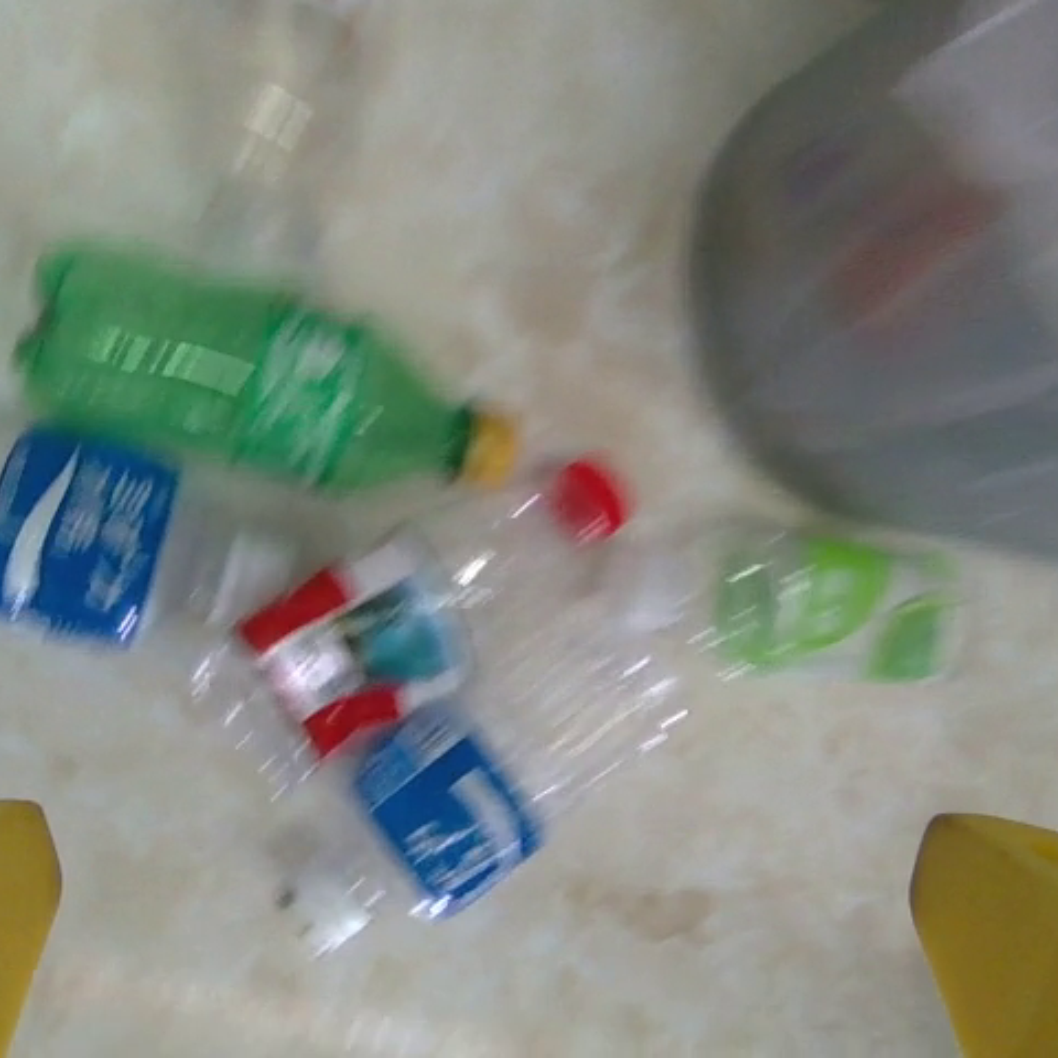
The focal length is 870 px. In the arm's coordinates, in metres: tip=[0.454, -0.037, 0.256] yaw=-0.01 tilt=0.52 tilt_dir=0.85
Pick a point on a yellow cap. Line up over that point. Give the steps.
Yellow cap: at (494, 450)
Where the gripper would land: (275, 607)
Gap right in the image ≈ 0.078 m
Gap up in the image ≈ 0.049 m
Image right, in the arm's axes = (cos(yaw), sin(yaw)) = (cos(-0.01), sin(-0.01)) = (1.000, -0.010)
Image up, in the arm's axes = (-sin(yaw), cos(yaw)) = (0.010, 1.000)
Move = gap right * image right + gap up * image up = 0.078 * (1.000, -0.010) + 0.049 * (0.010, 1.000) = (0.078, 0.048) m
Goal = tip + move = (0.454, -0.037) + (0.078, 0.048) = (0.532, 0.011) m
Distance to move = sqrt(0.078^2 + 0.048^2) = 0.092 m
Lined up before moving (within 0.02 m)? 0.092 >= 0.02, so no
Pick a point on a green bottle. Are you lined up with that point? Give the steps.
Green bottle: at (146, 351)
Where the gripper would land: (275, 607)
Gap right in the image ≈ -0.036 m
Gap up in the image ≈ 0.077 m
Image right, in the arm's axes = (cos(yaw), sin(yaw)) = (cos(-0.01), sin(-0.01)) = (1.000, -0.010)
Image up, in the arm's axes = (-sin(yaw), cos(yaw)) = (0.010, 1.000)
Move = gap right * image right + gap up * image up = -0.036 * (1.000, -0.010) + 0.077 * (0.010, 1.000) = (-0.035, 0.077) m
Goal = tip + move = (0.454, -0.037) + (-0.035, 0.077) = (0.419, 0.040) m
Distance to move = sqrt((-0.035)^2 + 0.077^2) = 0.085 m
Lined up (within 0.02 m)? 0.085 >= 0.02, so no
